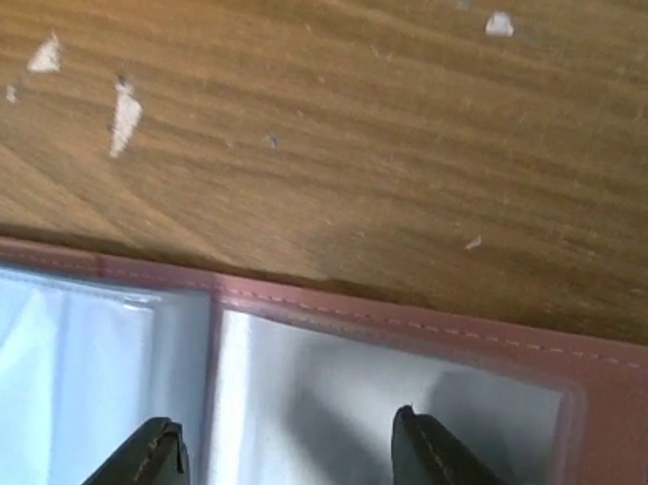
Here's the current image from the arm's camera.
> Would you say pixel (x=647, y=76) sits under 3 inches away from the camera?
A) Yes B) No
B) No
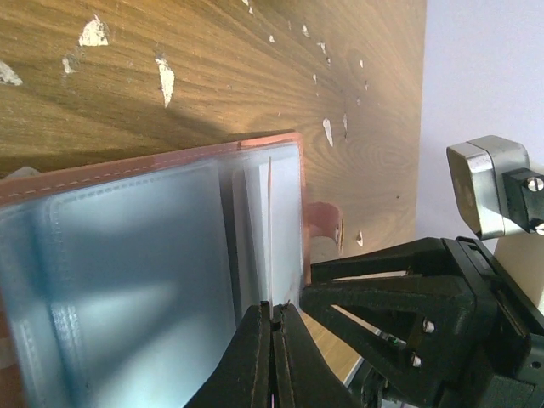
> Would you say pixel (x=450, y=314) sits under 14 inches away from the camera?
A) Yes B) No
A) Yes
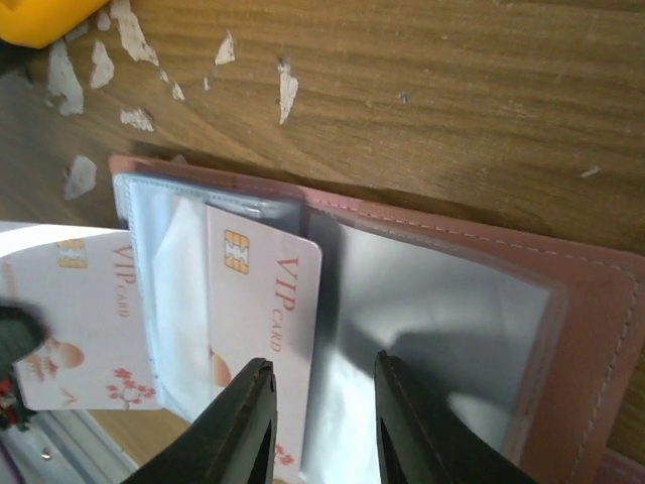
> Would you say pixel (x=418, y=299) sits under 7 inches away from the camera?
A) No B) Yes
B) Yes
